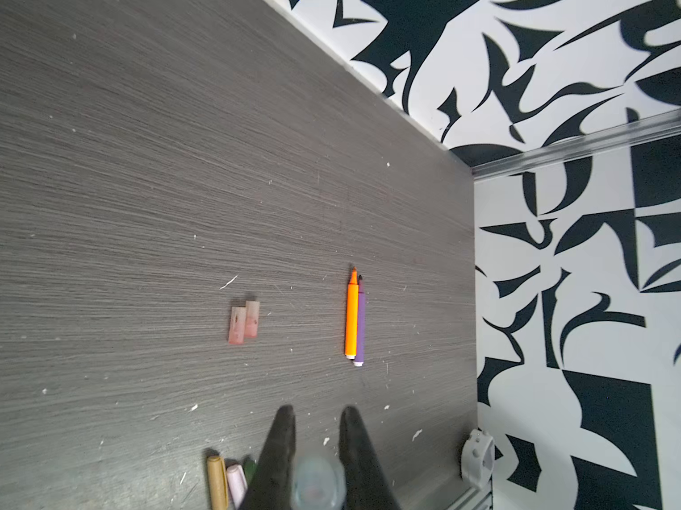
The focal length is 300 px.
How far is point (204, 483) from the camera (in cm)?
29.1
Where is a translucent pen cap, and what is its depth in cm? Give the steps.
Position in the image: (317, 486)
Endpoints: (291, 494), (345, 494)
Apparent size = 345 − 291 = 54 px
Physical size ≈ 1.1 cm
Distance = focal length × physical size ÷ apparent size = 300 × 1.1 ÷ 54 = 6.1 cm
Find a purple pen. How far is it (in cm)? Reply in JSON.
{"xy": [361, 332], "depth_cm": 43.8}
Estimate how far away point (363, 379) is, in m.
0.46
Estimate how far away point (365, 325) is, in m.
0.47
